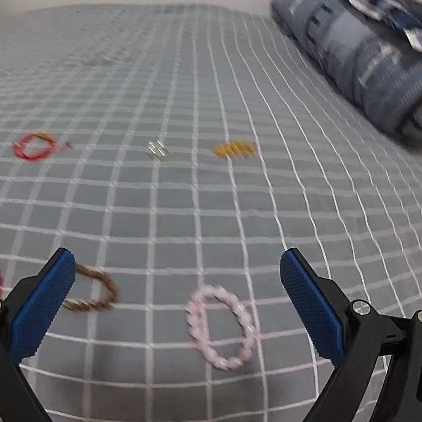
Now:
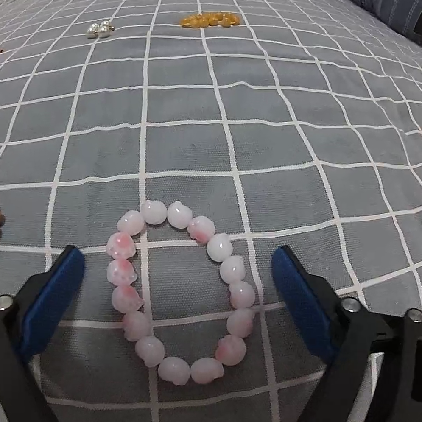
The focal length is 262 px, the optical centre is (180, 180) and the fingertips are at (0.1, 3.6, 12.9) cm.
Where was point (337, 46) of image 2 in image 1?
[322, 171]
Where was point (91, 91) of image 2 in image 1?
[162, 210]
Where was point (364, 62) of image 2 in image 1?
[340, 184]
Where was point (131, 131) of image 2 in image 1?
[192, 245]
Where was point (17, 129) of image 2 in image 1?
[111, 229]
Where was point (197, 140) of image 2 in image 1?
[229, 252]
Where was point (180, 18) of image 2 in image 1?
[213, 145]
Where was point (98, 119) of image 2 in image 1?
[169, 231]
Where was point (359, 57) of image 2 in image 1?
[337, 180]
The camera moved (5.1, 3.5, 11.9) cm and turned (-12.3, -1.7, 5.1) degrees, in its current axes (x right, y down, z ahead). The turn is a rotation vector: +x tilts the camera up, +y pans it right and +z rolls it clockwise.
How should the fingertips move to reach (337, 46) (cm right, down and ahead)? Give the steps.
In image 1: (322, 171)
Lens distortion: too large to triangulate
Depth: about 21.8 cm
Right of the camera: about 16.9 cm
Down from the camera: about -14.5 cm
Offset = (right, down, depth) - fingertips = (16.9, -14.5, 21.8) - (0.1, 3.6, 12.9) = (16.8, -18.1, 8.9) cm
Between the fingers? no
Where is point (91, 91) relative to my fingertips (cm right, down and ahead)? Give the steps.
In image 1: (162, 210)
Lens distortion: too large to triangulate
Depth: about 16.8 cm
Right of the camera: about -6.2 cm
Down from the camera: about -6.2 cm
Offset = (right, down, depth) - fingertips = (-6.2, -6.2, 16.8) - (0.1, 3.6, 12.9) = (-6.3, -9.8, 3.9) cm
Between the fingers? no
